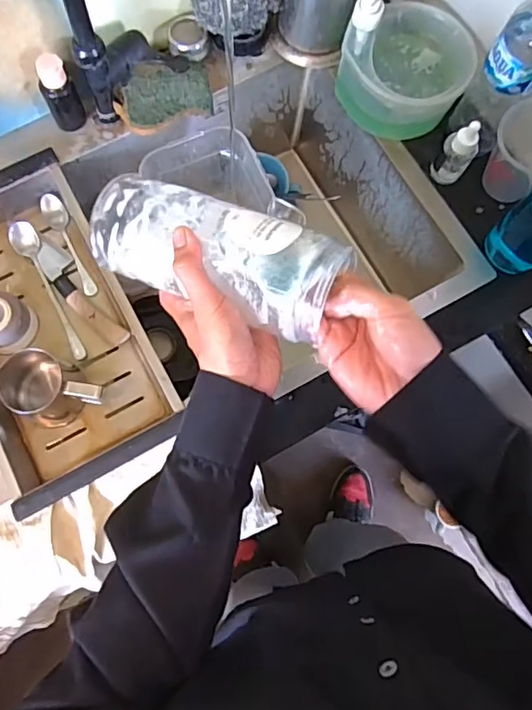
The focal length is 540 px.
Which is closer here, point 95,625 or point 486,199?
point 95,625

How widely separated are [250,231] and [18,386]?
14.40 inches

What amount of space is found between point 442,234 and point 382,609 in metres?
0.413

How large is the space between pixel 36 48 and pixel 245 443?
1.652 ft

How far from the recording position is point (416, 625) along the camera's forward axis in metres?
0.435

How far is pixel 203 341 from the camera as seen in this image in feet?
1.342

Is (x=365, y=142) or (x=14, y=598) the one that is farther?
(x=365, y=142)

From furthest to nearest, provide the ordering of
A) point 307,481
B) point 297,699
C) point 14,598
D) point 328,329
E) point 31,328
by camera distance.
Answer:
point 307,481 > point 31,328 > point 14,598 > point 328,329 > point 297,699

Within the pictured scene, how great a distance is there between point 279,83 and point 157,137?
185 millimetres

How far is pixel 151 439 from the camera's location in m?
0.560

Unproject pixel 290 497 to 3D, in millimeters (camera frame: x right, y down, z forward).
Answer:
(61, 371, 1438)

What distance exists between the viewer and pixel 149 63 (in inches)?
24.20

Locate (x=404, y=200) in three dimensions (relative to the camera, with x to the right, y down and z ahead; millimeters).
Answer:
(174, -195, 686)

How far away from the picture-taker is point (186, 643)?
351 mm

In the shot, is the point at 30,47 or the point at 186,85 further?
the point at 186,85

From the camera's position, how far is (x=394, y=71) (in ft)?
2.095

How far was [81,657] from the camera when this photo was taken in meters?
0.344

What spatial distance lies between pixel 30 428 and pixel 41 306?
147 mm

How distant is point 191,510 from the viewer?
0.378 metres

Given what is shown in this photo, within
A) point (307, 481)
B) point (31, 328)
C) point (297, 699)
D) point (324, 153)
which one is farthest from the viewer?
point (307, 481)

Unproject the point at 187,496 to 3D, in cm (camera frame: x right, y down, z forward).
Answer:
(-5.5, 9.9, 38.2)

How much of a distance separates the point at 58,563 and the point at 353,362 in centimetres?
36.6

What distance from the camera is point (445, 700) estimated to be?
315 mm
